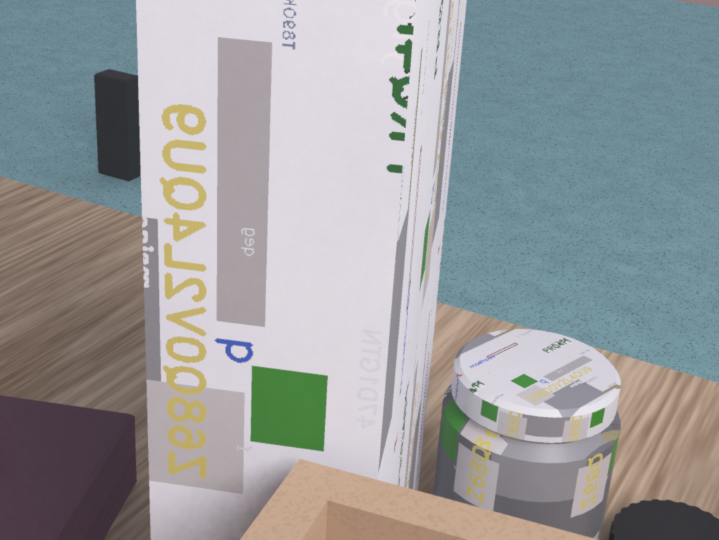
Point column 387, row 410 or the jar at column 531, row 429: which one is nearer the camera?
Answer:
point column 387, row 410
Point column 599, row 142 or point column 357, row 349: which one is nearer the camera?
Answer:
point column 357, row 349
Point column 552, row 410 or point column 93, row 278: which one is nearer the camera?
Answer:
point column 552, row 410
Point column 552, row 46 or point column 544, row 468: which one is nearer the camera?
Answer:
point column 544, row 468
How far off is the jar at column 531, row 429 from point column 544, row 468 in cm?
Answer:
1.6 cm
Between point column 552, row 46 and point column 357, row 349, what's the distance in cm?
Answer:
356.8 cm
